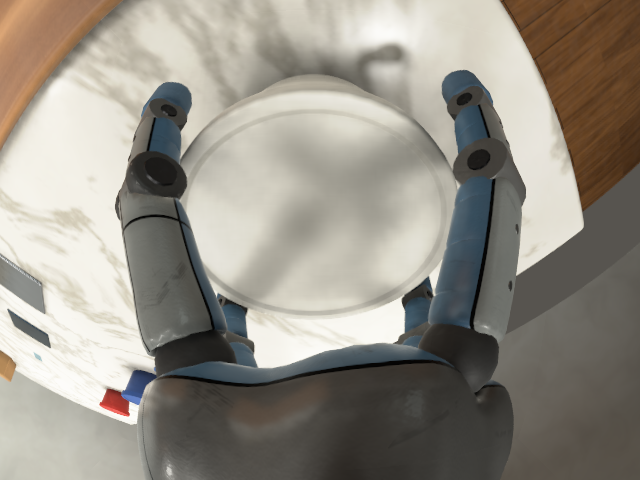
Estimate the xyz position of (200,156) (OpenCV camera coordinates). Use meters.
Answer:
(-0.035, -0.025, 0.080)

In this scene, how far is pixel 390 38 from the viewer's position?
116 mm

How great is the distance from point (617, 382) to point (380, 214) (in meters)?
2.98

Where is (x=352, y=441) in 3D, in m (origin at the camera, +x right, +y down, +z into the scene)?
(0.003, 0.022, 0.026)

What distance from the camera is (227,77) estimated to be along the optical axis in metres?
0.13

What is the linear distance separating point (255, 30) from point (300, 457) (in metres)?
0.15

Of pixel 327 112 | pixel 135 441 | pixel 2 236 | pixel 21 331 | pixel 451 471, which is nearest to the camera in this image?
pixel 451 471

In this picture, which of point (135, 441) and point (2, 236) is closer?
point (2, 236)

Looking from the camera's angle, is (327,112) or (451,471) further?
(327,112)

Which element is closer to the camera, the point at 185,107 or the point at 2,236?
the point at 185,107

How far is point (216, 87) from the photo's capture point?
0.13 metres

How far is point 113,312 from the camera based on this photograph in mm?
284

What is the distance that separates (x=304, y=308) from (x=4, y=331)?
2.872 ft

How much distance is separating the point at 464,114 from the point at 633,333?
10.040ft

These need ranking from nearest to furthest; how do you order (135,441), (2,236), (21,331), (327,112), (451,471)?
(451,471), (327,112), (2,236), (21,331), (135,441)

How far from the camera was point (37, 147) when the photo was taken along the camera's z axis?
0.14 meters

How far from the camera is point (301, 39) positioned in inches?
4.60

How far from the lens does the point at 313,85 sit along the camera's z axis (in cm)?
7.2

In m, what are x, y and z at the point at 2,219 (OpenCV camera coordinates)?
(-0.336, -0.022, 0.178)

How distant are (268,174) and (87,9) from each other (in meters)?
0.13

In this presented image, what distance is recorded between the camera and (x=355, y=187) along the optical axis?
0.299ft

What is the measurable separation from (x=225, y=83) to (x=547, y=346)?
3075mm

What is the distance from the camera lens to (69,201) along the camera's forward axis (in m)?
0.17
